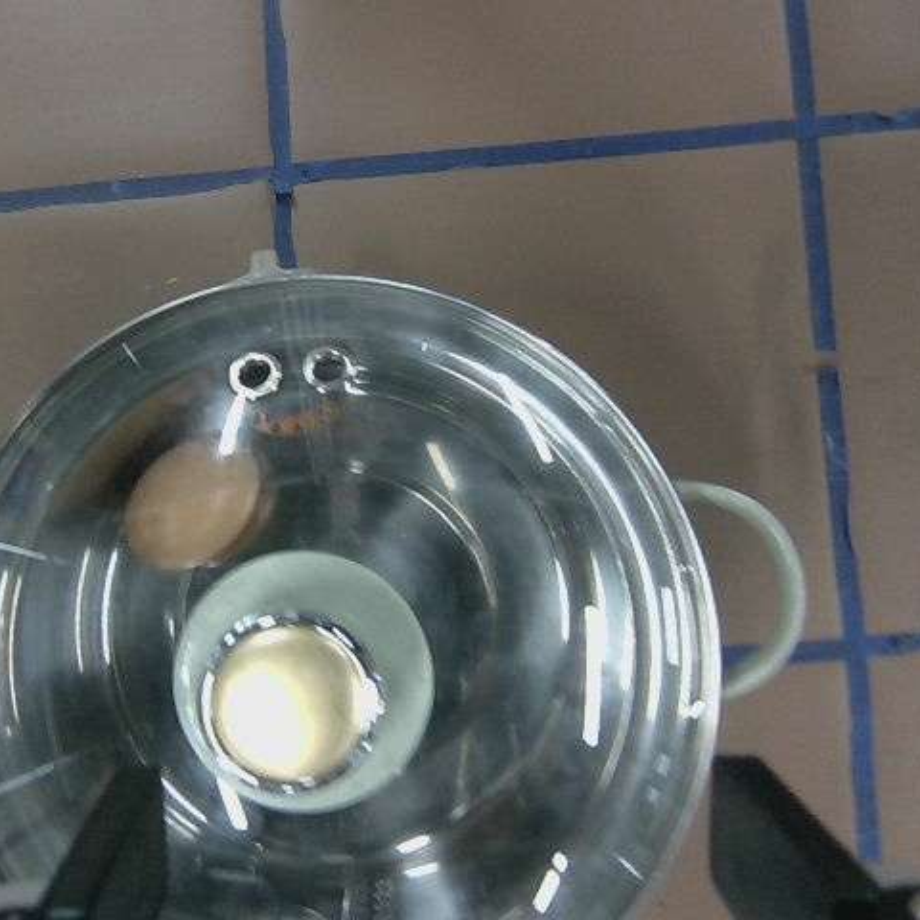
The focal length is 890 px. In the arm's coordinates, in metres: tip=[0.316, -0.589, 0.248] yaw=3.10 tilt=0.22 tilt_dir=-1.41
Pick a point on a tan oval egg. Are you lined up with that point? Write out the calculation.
Tan oval egg: at (192, 506)
Where the gripper would land: (424, 706)
Offset right in the picture ~ -0.087 m
Offset up in the picture ~ 0.060 m
Picture right, in the arm's axes = (cos(yaw), sin(yaw)) = (cos(3.10), sin(3.10)) = (-0.999, 0.042)
Picture up, in the arm's axes = (-sin(yaw), cos(yaw)) = (-0.042, -0.999)
Move = offset right * picture right + offset up * picture up = -0.087 * (-0.999, 0.042) + 0.060 * (-0.042, -0.999) = (0.084, -0.064) m
New position = tip + move = (0.316, -0.589) + (0.084, -0.064) = (0.400, -0.653) m
Distance to move = sqrt(0.084**2 + (-0.064)**2) = 0.106 m
Lined up (within 0.02 m)? 0.106 >= 0.02, so no
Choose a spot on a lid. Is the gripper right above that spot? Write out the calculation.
Lid: at (276, 598)
Where the gripper would land: (424, 706)
Offset right in the picture ~ -0.036 m
Offset up in the picture ~ 0.030 m
Picture right, in the arm's axes = (cos(yaw), sin(yaw)) = (cos(3.10), sin(3.10)) = (-0.999, 0.042)
Picture up, in the arm's axes = (-sin(yaw), cos(yaw)) = (-0.042, -0.999)
Move = offset right * picture right + offset up * picture up = -0.036 * (-0.999, 0.042) + 0.030 * (-0.042, -0.999) = (0.035, -0.031) m
New position = tip + move = (0.316, -0.589) + (0.035, -0.031) = (0.351, -0.620) m
Distance to move = sqrt(0.035**2 + (-0.031)**2) = 0.047 m
Lined up (within 0.02 m)? 0.047 >= 0.02, so no
